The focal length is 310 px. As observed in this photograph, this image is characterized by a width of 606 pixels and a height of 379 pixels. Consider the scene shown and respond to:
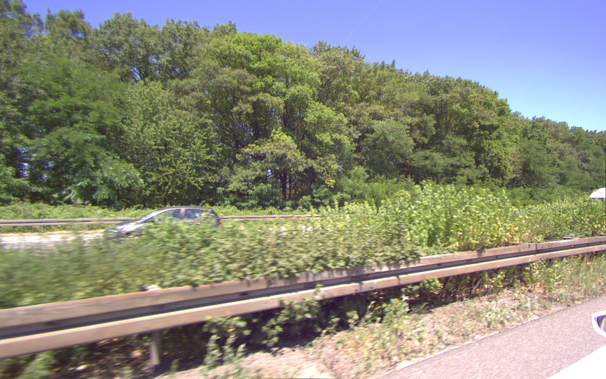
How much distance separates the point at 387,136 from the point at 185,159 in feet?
69.7

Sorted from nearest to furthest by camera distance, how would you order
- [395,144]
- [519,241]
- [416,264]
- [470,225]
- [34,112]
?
[416,264]
[470,225]
[519,241]
[34,112]
[395,144]

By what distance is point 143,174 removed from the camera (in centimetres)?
2593

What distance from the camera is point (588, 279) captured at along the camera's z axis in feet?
17.9

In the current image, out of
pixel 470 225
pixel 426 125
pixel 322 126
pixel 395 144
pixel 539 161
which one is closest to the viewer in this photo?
pixel 470 225

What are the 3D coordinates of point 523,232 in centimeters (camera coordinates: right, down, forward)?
(356, 64, 508)

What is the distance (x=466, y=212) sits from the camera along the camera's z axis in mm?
4529

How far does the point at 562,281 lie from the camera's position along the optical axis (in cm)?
535

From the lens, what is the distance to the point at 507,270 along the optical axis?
509 centimetres

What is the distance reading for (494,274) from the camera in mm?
4659

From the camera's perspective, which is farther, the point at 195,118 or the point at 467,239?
the point at 195,118

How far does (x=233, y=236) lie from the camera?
326cm

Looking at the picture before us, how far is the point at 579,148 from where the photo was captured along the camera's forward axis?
78.1m

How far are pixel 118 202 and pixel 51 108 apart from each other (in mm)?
7901

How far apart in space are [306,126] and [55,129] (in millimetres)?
21135

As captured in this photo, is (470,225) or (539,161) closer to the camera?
(470,225)

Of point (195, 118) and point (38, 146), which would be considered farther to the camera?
point (195, 118)

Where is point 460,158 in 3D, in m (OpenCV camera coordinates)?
(24.10, -4.95, 48.44)

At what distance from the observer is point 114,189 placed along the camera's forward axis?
23.0 metres

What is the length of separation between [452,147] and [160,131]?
136ft

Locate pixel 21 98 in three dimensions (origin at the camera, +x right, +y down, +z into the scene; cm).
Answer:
(-1985, -627, 2172)

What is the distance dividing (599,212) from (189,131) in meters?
27.2

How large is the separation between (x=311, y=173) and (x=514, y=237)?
2975cm
